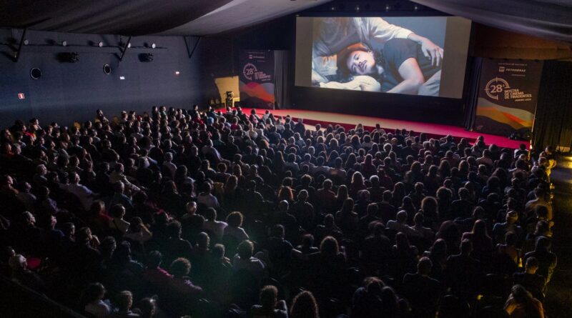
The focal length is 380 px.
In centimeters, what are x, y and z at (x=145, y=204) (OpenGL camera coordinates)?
(-198, -64, -541)

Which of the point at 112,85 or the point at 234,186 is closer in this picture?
the point at 234,186

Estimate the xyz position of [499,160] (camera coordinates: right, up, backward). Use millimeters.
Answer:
(4365, -29, -7855)

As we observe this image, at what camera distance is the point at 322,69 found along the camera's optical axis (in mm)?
16484

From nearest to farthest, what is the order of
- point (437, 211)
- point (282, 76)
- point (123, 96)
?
point (437, 211), point (123, 96), point (282, 76)

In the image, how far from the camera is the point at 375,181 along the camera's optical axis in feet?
21.0

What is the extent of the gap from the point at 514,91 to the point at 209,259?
1161cm

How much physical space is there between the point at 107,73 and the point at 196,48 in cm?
458

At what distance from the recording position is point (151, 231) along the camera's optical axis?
494cm

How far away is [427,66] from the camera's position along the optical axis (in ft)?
46.5

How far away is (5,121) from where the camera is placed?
10430 millimetres

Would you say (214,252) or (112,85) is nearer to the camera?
(214,252)

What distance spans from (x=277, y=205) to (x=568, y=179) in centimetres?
776

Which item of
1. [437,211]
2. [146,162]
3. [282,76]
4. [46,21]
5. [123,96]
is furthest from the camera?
[282,76]

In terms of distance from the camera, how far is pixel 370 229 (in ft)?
16.4

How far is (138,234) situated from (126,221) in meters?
0.85

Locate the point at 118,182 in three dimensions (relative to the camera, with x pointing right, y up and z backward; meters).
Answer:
(-2.50, -0.35, -5.73)

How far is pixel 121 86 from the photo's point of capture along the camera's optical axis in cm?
1375

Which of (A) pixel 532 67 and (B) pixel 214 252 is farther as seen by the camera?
(A) pixel 532 67

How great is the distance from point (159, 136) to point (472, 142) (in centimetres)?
975

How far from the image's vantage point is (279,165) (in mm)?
7820

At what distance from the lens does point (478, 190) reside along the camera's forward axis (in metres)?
6.87

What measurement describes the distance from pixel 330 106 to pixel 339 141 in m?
7.39
